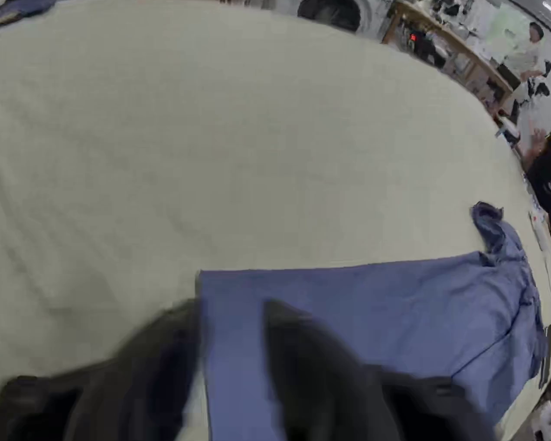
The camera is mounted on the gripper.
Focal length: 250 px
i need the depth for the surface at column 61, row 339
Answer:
~123 mm
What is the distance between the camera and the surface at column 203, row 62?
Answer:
~316 mm
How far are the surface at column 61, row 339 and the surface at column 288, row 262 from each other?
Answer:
~197 mm
